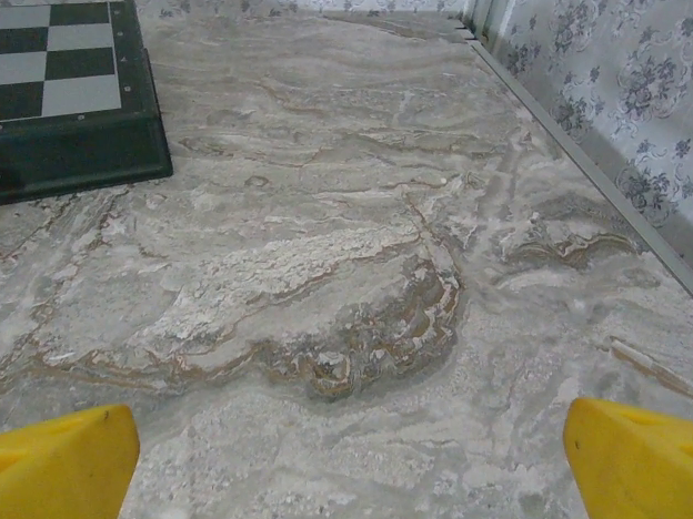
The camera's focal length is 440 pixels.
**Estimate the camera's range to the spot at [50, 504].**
About 6.9 cm.

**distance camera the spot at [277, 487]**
About 16.5 cm.

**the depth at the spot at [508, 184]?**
About 29.7 cm.

